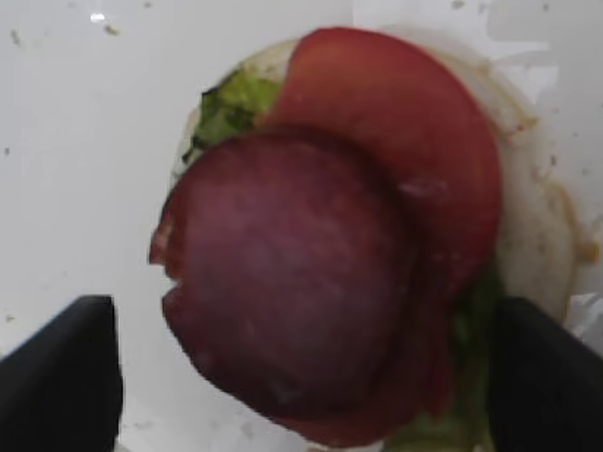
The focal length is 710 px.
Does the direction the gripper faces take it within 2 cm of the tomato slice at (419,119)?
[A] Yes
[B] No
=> [B] No
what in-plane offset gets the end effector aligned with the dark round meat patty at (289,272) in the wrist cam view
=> 0.3 cm left, 0.6 cm up
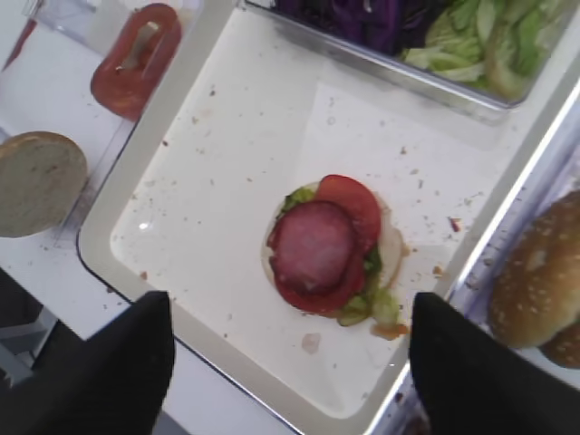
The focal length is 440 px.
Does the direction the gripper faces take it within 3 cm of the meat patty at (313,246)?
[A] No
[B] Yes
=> [A] No
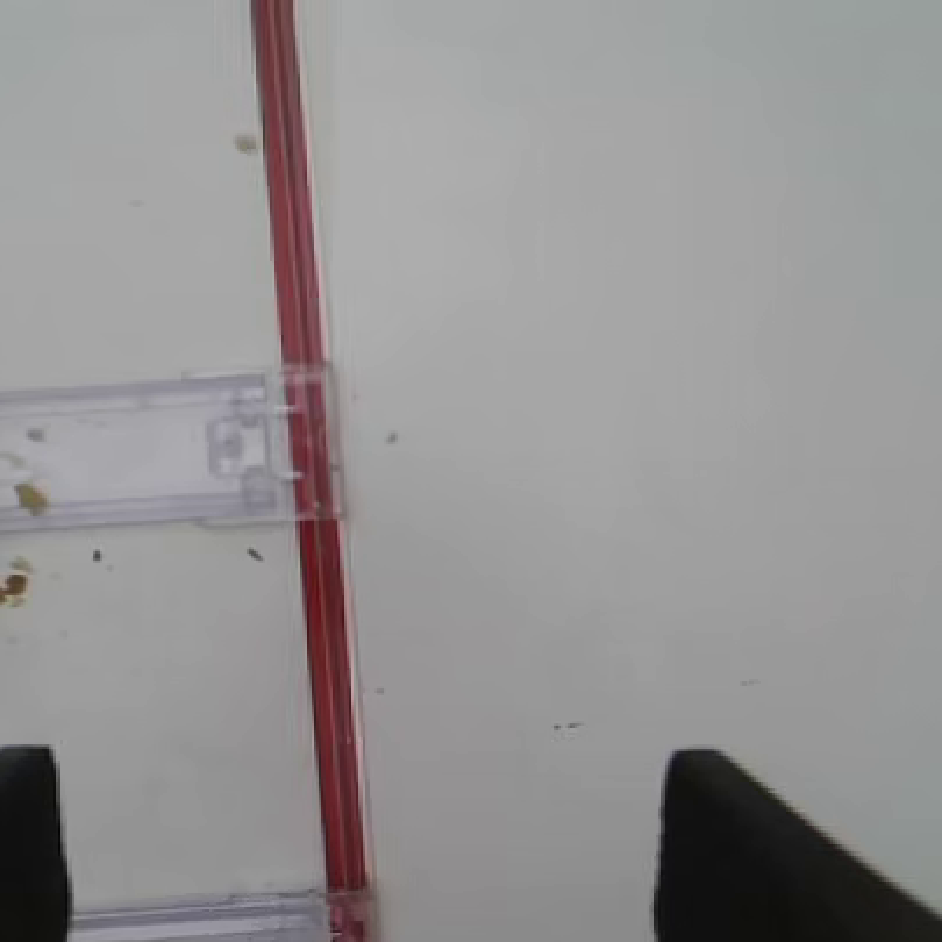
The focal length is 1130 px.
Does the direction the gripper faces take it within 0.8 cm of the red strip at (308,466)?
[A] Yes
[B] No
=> [B] No
